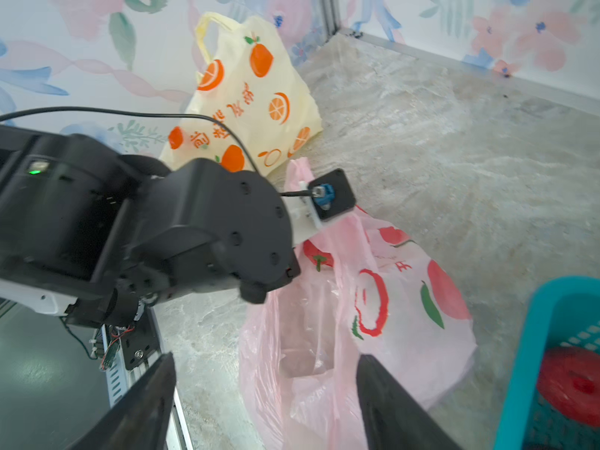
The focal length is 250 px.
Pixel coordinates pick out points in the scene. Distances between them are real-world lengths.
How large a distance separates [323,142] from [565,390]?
436 millimetres

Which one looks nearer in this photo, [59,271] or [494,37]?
[59,271]

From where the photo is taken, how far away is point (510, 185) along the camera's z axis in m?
0.383

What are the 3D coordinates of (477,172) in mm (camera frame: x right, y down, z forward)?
(257, -72, 404)

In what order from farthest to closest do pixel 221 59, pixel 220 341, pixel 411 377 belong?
pixel 220 341 > pixel 221 59 > pixel 411 377

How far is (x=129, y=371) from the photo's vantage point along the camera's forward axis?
1.365 ft

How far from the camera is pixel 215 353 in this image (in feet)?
1.287

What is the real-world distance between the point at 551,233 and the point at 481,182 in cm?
9.6

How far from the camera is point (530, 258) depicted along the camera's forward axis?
13.36 inches

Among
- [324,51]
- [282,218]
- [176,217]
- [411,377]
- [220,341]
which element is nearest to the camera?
[176,217]

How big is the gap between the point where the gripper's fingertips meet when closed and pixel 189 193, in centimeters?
7.7

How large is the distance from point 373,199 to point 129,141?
22.58 inches

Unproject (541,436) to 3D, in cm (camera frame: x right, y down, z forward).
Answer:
(23.0, 19.0, 27.2)

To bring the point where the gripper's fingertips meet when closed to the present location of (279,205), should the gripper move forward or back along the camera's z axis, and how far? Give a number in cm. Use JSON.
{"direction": "forward", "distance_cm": 5.6}

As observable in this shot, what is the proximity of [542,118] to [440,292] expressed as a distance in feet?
1.121

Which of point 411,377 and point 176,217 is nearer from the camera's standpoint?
point 176,217

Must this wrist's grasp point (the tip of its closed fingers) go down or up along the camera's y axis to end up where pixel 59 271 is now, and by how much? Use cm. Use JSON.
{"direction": "up", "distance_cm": 2.8}

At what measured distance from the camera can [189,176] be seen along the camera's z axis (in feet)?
0.373

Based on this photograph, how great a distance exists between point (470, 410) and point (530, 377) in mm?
107

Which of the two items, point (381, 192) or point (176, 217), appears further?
point (381, 192)

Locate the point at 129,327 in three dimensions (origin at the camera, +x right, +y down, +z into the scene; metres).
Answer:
(-0.323, 0.181, 0.443)

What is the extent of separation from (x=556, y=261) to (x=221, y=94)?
45.8 centimetres

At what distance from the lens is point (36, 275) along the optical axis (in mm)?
111

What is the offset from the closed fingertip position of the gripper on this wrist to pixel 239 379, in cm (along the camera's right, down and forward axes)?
(-7.4, 14.5, 24.1)

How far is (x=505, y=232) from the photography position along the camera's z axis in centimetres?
35.9

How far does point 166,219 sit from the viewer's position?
11.2 centimetres

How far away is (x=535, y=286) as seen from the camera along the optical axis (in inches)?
12.83
